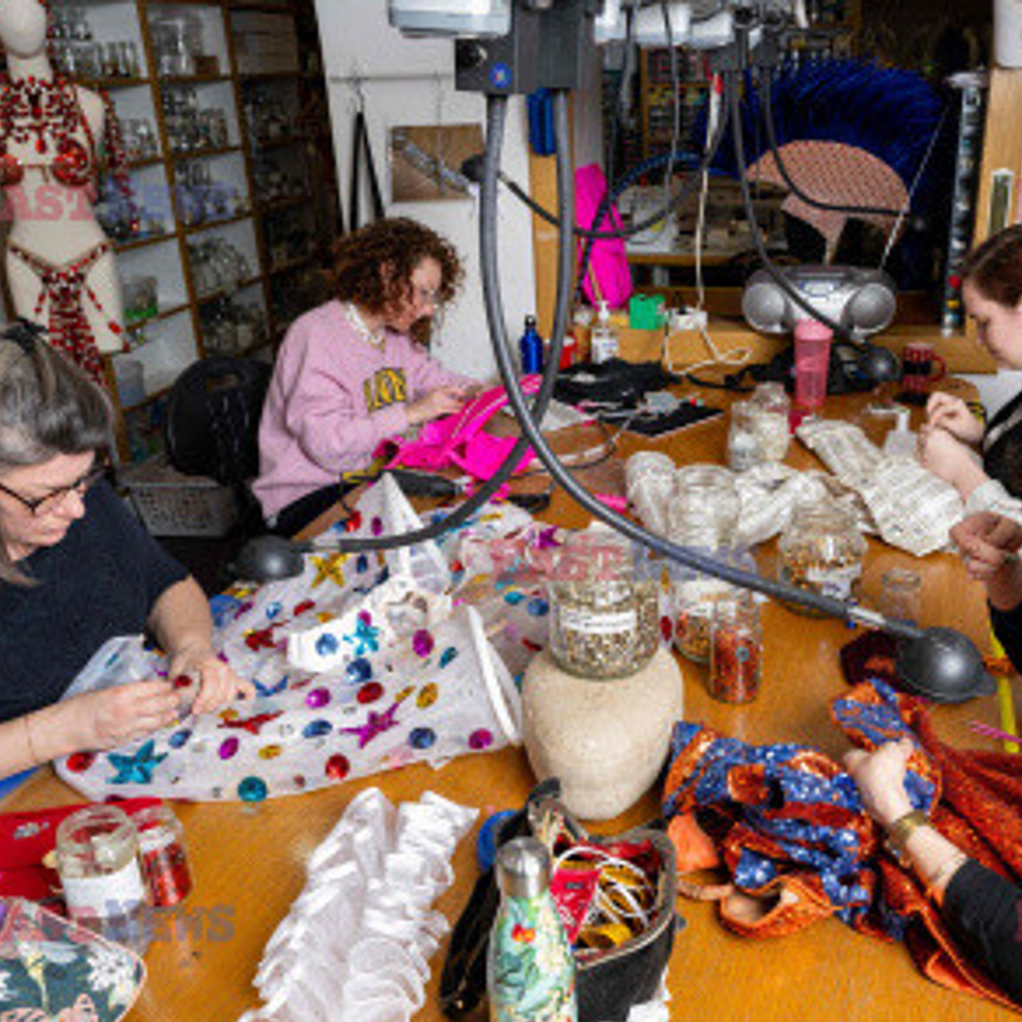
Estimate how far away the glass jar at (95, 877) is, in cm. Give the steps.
Edges: (104, 803), (123, 944)
Physical size ~ 14.2 cm
Size in the image = sqrt((123 - 104)**2 + (944 - 803)**2) = 142 px
Focal length ~ 1060 px
Distance = focal length * physical size / size in the image = 1060 * 14.2 / 142 = 106.0 cm
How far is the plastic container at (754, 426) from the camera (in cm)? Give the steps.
Edges: (760, 383), (759, 466)
Physical size ~ 17.8 cm
Size in the image = sqrt((760 - 759)**2 + (466 - 383)**2) = 83 px
Distance = focal length * physical size / size in the image = 1060 * 17.8 / 83 = 227.3 cm
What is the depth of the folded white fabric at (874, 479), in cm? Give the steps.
Edges: (802, 422), (949, 541)
Physical size ~ 34.4 cm
Size in the image = sqrt((949 - 802)**2 + (541 - 422)**2) = 189 px
Distance = focal length * physical size / size in the image = 1060 * 34.4 / 189 = 192.9 cm
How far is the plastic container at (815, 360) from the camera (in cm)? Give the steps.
Edges: (813, 318), (811, 415)
Physical size ~ 24.9 cm
Size in the image = sqrt((813 - 811)**2 + (415 - 318)**2) = 97 px
Distance = focal length * physical size / size in the image = 1060 * 24.9 / 97 = 272.1 cm
